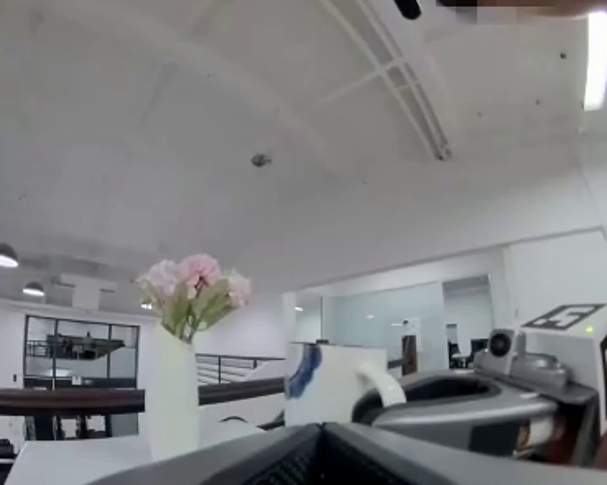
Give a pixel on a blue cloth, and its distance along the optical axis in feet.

No blue cloth in this image.

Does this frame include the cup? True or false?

True.

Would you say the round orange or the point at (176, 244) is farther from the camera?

No round orange visible.

